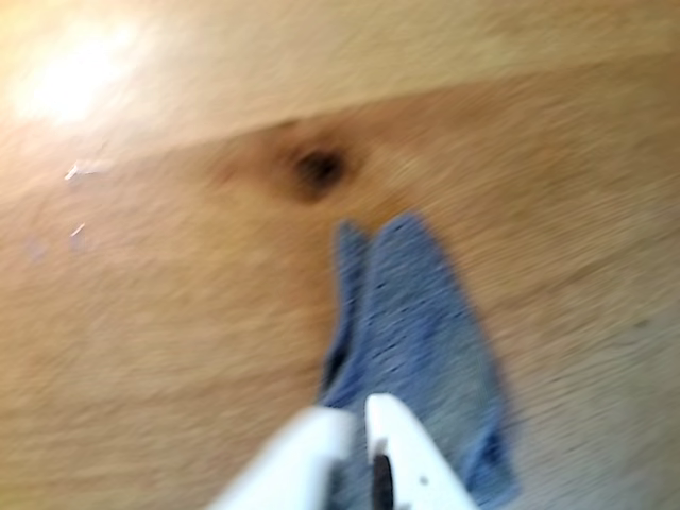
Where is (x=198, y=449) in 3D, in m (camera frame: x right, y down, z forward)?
(-0.036, 0.056, 0.117)

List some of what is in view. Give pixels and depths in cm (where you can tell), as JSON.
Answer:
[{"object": "knot", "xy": [320, 166], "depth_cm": 13.3}, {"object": "cloth", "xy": [414, 320]}]

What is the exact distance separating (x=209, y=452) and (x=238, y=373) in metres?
0.024

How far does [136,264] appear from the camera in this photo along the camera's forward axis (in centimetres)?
12.6

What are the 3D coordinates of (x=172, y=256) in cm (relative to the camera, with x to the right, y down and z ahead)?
(-4.3, 0.4, 12.7)

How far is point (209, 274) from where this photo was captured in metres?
0.128

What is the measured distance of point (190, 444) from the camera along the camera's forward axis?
0.386ft

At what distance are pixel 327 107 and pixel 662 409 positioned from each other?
140mm

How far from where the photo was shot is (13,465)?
11.5cm

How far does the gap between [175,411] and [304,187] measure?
0.234 ft

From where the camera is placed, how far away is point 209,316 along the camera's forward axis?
0.126 meters

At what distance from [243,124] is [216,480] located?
9.9 centimetres

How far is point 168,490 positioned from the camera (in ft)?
0.378

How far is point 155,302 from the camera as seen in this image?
125mm

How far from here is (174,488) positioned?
11.5cm
